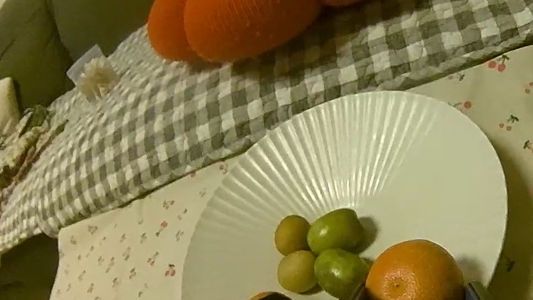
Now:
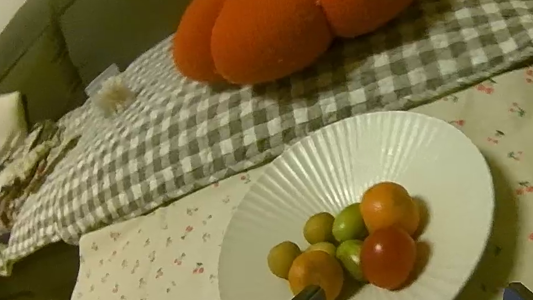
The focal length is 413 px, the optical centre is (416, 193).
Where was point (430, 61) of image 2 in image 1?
[432, 33]
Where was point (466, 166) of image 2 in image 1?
[473, 161]
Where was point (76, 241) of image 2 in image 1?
[56, 234]
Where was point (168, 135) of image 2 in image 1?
[144, 120]
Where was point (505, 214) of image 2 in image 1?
[519, 218]
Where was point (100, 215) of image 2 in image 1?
[78, 207]
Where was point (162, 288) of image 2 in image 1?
[135, 290]
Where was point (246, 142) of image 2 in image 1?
[224, 127]
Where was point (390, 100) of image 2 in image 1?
[385, 78]
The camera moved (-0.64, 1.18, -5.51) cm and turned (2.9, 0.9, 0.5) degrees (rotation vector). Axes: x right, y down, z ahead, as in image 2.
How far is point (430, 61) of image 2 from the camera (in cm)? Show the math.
Same point in image 1: (432, 33)
Lens distortion: too large to triangulate
Depth by eye ≈ 39.0 cm
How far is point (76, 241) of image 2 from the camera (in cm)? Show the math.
Same point in image 1: (56, 234)
Lens distortion: too large to triangulate
Depth by eye ≈ 47.5 cm
